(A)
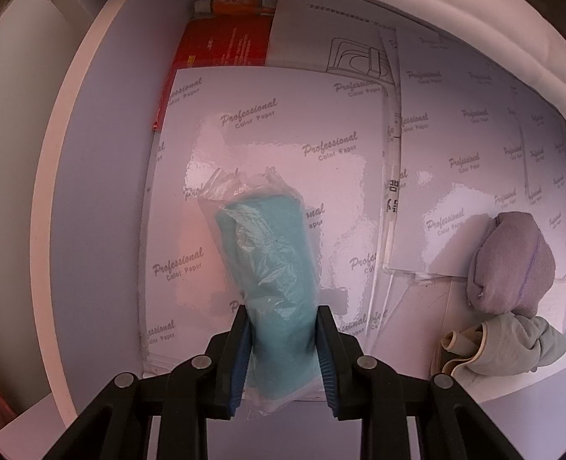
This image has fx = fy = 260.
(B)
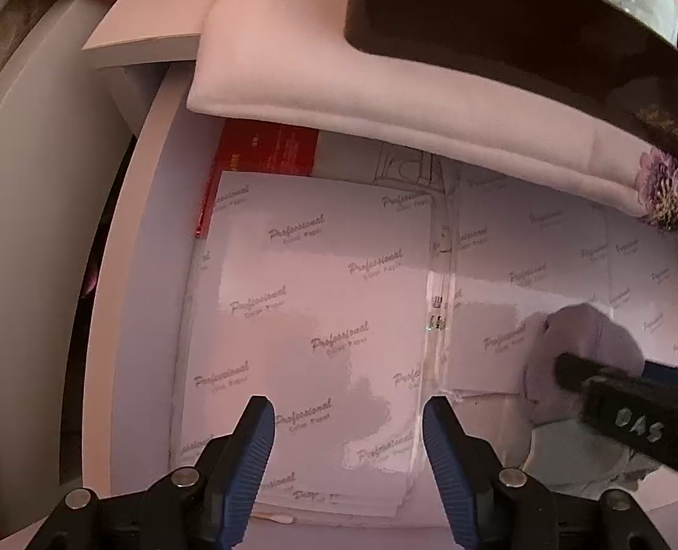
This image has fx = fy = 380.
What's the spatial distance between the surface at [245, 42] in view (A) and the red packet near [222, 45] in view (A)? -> about 1.6 centimeters
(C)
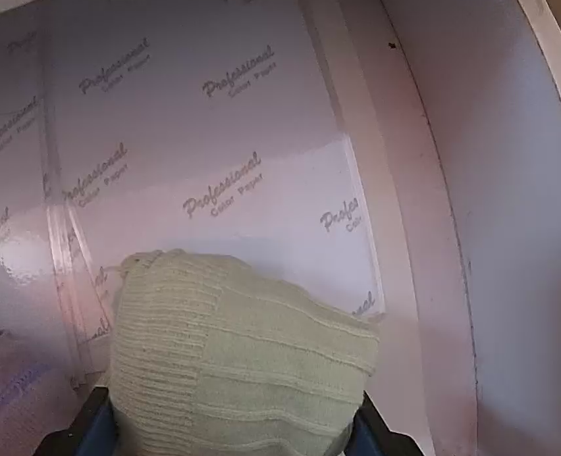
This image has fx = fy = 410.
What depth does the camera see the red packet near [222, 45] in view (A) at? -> about 14.4 centimeters
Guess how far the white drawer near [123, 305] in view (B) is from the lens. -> about 13.2 centimeters
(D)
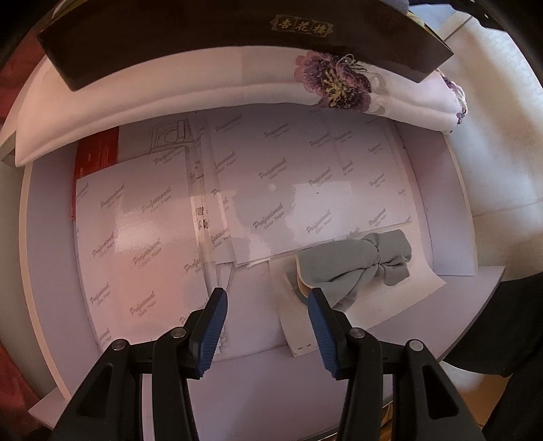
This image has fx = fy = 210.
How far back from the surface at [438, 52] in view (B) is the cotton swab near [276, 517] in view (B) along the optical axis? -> about 6.4 centimeters
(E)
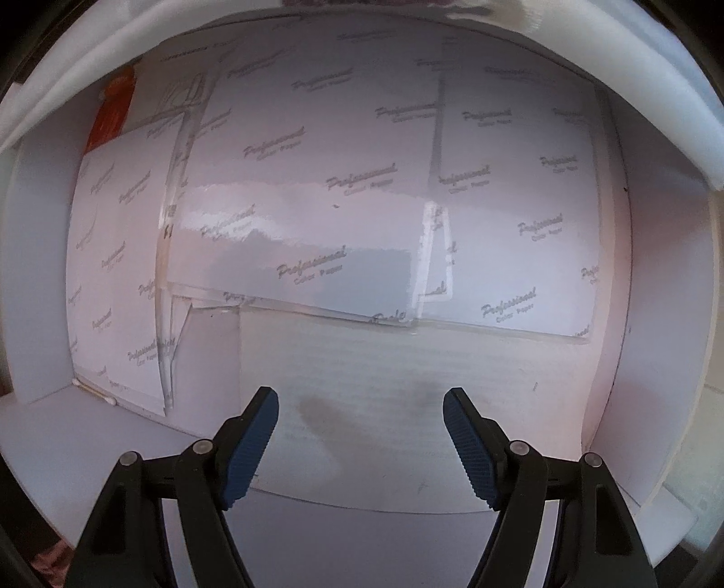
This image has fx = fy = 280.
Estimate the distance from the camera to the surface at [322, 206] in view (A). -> about 14.2 centimeters
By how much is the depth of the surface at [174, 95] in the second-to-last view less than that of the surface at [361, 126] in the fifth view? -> 5.1 centimeters
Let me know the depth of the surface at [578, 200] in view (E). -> about 12.1 centimeters
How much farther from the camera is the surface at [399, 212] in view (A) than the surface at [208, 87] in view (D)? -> 6.4 centimeters
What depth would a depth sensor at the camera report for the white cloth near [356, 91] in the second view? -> about 11.9 centimeters
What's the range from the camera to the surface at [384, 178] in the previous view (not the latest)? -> about 21.3 centimeters
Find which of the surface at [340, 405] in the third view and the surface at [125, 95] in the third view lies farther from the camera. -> the surface at [125, 95] in the third view
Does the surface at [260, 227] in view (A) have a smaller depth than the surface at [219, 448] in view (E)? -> nope
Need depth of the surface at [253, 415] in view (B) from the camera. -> about 10.5 centimeters
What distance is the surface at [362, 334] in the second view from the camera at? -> about 20.4 centimeters
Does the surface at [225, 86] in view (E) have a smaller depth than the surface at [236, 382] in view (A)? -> nope
